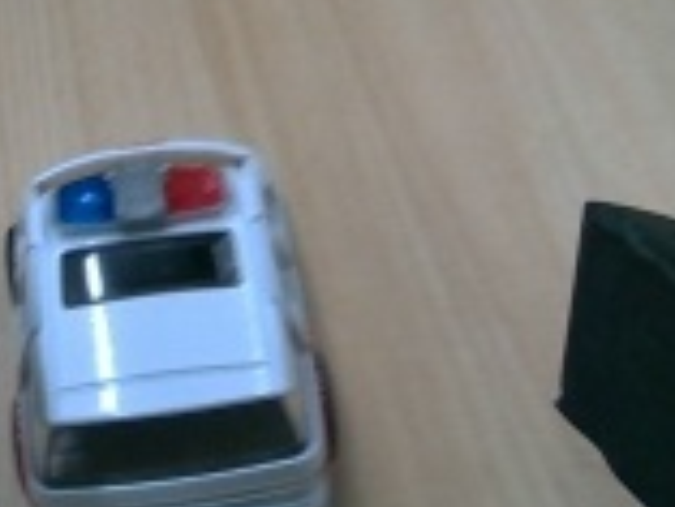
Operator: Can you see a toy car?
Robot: Yes.
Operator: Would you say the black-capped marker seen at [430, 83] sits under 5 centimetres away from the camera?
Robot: I can't spot any black-capped marker.
